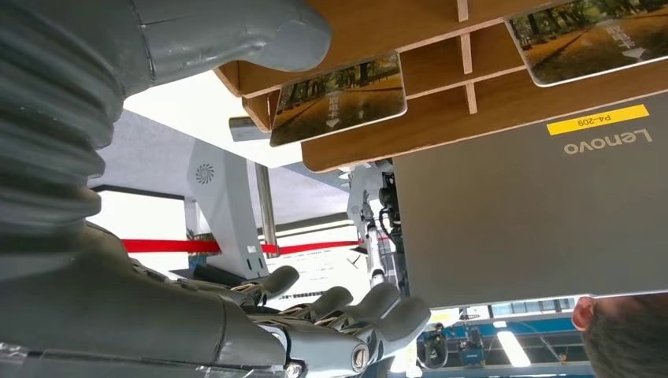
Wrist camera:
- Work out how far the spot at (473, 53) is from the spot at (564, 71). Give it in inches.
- Just about 1.9 in.
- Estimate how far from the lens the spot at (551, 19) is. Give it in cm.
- It's about 11.2 cm away.
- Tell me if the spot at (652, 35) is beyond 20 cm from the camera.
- No.
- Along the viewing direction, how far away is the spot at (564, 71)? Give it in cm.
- Maybe 9.9 cm.
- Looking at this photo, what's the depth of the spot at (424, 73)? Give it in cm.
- Around 14.7 cm.
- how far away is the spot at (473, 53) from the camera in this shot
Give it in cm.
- Depth: 14.1 cm.
